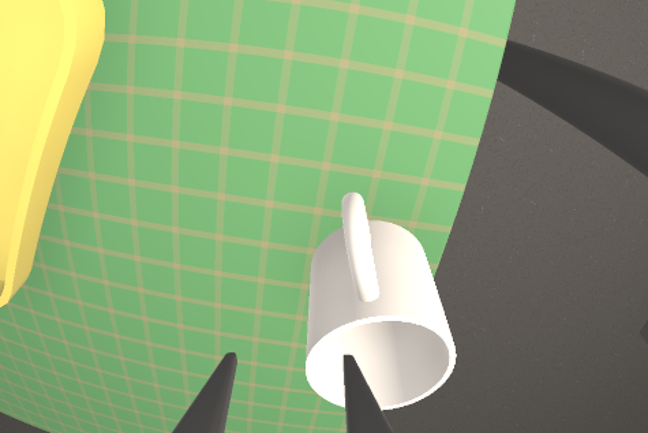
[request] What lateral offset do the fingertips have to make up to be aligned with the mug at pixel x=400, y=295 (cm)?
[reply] right by 4.4 cm
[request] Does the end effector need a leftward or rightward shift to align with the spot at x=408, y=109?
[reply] right
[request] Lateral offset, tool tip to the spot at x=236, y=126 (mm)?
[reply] left by 33 mm
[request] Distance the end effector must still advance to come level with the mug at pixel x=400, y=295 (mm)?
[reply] 53 mm
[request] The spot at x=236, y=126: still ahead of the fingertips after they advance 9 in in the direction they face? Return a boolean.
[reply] false
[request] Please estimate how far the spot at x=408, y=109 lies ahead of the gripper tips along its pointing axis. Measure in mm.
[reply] 114 mm
